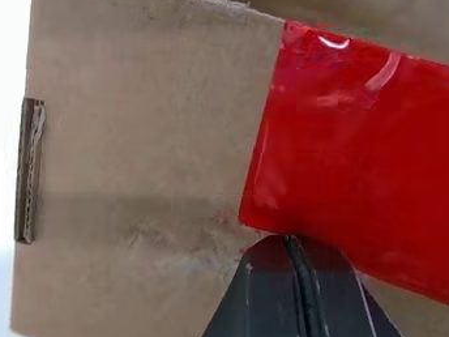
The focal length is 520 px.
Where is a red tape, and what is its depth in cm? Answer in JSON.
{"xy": [392, 176], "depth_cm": 8.8}
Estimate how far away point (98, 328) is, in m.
0.113
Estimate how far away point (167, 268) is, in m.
0.105
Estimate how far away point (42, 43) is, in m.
0.099
